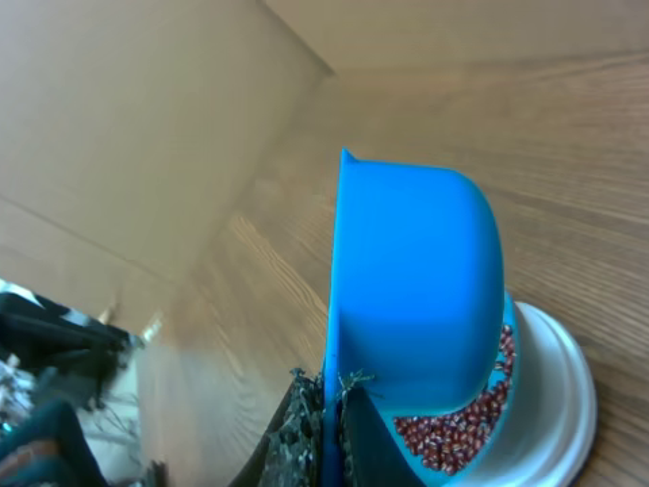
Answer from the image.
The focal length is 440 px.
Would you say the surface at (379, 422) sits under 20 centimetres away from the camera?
Yes

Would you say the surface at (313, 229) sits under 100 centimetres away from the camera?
Yes

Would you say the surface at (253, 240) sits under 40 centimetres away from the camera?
No

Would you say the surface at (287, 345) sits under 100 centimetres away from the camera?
Yes

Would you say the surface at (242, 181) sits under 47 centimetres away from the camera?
No

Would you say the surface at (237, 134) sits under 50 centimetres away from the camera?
No

